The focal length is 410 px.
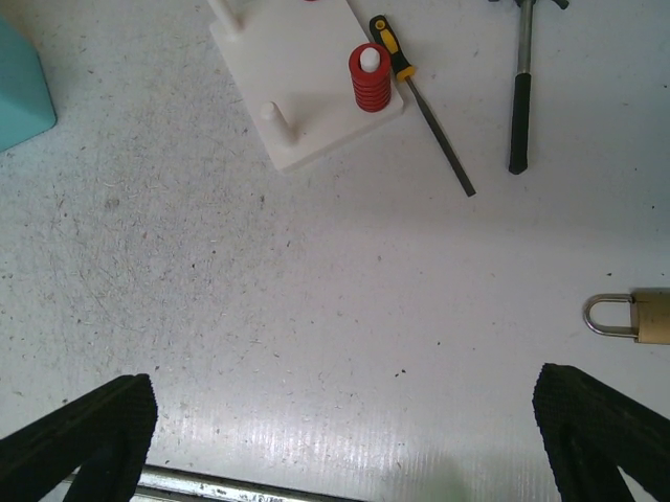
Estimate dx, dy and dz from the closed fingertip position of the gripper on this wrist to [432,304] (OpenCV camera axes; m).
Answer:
(0.079, 0.011, 0.227)

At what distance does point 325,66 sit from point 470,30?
130mm

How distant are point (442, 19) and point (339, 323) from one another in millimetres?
278

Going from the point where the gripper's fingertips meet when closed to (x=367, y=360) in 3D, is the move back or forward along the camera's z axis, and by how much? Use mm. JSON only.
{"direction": "forward", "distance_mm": 229}

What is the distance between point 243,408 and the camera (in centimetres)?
33.4

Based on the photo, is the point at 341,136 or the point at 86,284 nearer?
the point at 341,136

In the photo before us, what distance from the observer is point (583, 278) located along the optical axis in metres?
0.309

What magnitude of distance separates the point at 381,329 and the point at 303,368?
2.81 inches

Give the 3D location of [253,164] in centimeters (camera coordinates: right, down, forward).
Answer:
(-6.9, -7.5, 36.0)

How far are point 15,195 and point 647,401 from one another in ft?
1.864

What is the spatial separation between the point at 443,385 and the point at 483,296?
7.6cm

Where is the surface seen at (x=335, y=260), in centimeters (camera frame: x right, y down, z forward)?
(0.3, 1.0, 33.9)

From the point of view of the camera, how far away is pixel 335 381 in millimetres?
326

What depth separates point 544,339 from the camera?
308 millimetres

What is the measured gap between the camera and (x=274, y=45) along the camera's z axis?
0.365 meters

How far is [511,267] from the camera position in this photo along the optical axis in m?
0.318

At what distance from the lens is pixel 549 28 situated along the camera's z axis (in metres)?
0.339

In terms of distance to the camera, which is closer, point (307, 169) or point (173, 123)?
point (307, 169)

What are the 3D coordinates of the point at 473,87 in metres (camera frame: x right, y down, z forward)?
(0.120, -0.137, 0.342)

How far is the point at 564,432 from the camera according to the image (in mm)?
82

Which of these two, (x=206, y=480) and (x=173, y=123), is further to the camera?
(x=173, y=123)

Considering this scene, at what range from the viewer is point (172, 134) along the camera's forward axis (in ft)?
1.230

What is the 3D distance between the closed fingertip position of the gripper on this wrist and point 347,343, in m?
0.237

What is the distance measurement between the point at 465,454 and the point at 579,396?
26.8 cm

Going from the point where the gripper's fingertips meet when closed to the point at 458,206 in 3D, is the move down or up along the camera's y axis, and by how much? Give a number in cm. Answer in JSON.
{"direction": "up", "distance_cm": 6.8}
